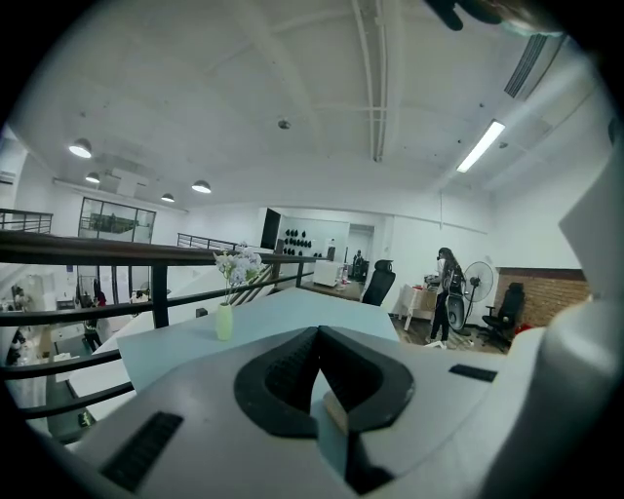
Along the viewing direction, how far away is the spot at pixel (275,268)?

Roughly 3.83 meters

Is the spot at pixel (376,282) farther from the camera than the spot at pixel (225,173), or is it the other way around?

The spot at pixel (225,173)

please estimate depth for the spot at pixel (281,187)

Roughly 3.72 meters

quick check: the spot at pixel (263,151) or the spot at pixel (246,195) closer to cam?

The spot at pixel (263,151)

Give the depth of the spot at pixel (353,317) relative to the camera.

Roughly 0.87 meters

